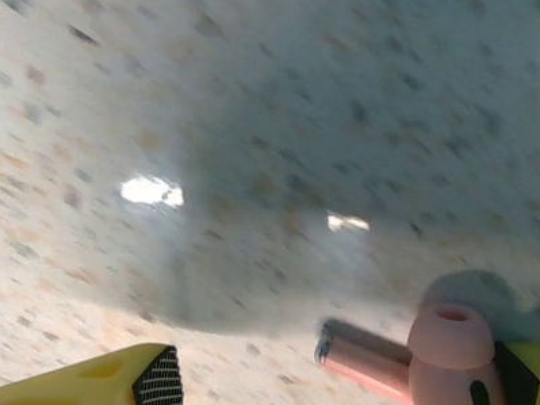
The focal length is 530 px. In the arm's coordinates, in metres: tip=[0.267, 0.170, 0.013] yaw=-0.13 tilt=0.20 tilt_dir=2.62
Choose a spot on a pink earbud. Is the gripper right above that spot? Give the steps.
Pink earbud: pixel (445, 371)
Going straight down, the gripper lands at: (336, 356)
Gap right in the image ≈ 0.018 m
Gap up in the image ≈ 0.005 m, after correcting for the viewing angle (in raw pixels, the point is below the landing spot)
Image right, in the arm's axes = (cos(yaw), sin(yaw)) = (cos(-0.13), sin(-0.13)) = (0.992, -0.130)
Image up, in the arm's axes = (-sin(yaw), cos(yaw)) = (0.130, 0.992)
Move = gap right × image right + gap up × image up = 0.018 × (0.992, -0.130) + 0.005 × (0.130, 0.992) = (0.019, 0.003) m
Target = tip + move = (0.267, 0.170) + (0.019, 0.003) = (0.286, 0.173) m
Length of the move = √(0.019² + 0.003²) = 0.019 m
Lined up (within 0.02 m)? 0.019 < 0.02, so yes
